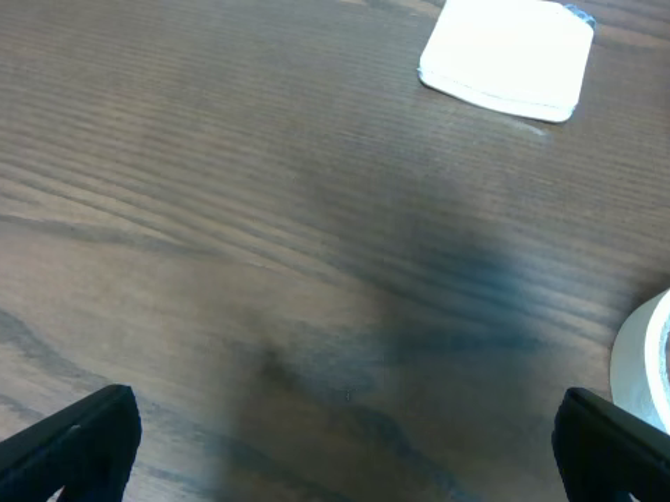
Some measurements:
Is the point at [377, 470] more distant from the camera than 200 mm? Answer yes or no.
no
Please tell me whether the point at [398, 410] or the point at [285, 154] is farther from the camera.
the point at [285, 154]
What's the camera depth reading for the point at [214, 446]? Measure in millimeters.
about 166 mm
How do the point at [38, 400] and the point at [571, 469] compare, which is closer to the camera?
the point at [571, 469]
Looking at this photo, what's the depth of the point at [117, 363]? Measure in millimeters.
about 181 mm
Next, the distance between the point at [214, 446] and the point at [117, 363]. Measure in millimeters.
about 52 mm
